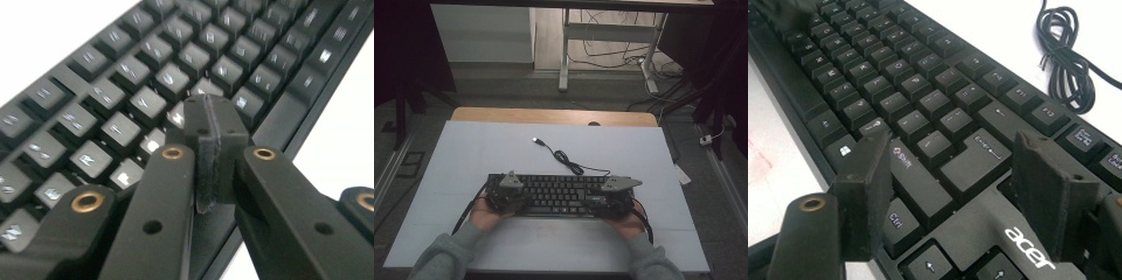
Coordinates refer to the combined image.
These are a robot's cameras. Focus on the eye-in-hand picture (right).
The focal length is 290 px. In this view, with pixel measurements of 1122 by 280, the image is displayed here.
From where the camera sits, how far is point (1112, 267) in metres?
0.064

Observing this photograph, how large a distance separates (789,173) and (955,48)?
0.429 ft

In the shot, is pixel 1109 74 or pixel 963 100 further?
pixel 1109 74

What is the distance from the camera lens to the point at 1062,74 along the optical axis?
0.664 feet

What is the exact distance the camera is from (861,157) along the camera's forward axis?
82mm

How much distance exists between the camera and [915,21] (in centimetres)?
21.5

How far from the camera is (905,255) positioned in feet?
0.393

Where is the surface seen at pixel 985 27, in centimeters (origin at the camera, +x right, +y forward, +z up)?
(4.3, 24.9, 9.7)

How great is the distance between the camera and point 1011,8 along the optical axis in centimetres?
26.6

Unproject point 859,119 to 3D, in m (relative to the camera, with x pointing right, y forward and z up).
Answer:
(-0.042, 0.162, 0.012)

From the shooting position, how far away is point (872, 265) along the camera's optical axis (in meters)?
0.133

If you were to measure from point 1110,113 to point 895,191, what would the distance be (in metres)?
0.145

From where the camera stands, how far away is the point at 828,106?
0.174 m

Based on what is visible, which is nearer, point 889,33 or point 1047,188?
point 1047,188

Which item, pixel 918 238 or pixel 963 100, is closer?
pixel 918 238

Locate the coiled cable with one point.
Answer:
(1063, 60)

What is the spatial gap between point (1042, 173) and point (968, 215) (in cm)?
5.6
